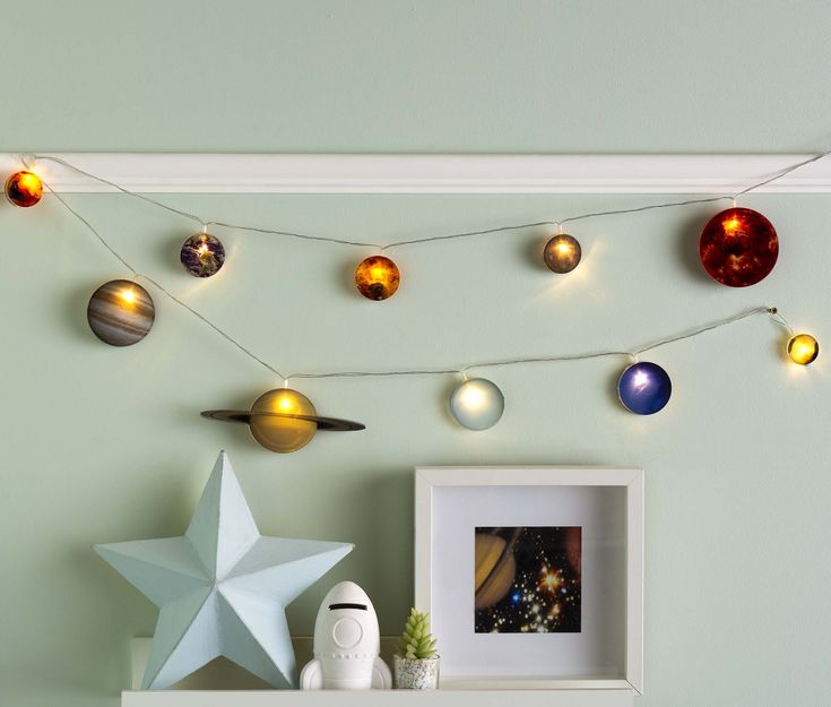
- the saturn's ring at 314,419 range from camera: 1.74 metres
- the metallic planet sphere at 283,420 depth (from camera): 1.76 metres
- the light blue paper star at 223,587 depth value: 1.69 metres
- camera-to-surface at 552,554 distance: 1.78 metres
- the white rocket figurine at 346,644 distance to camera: 1.68 metres
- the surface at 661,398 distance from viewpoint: 1.78 metres
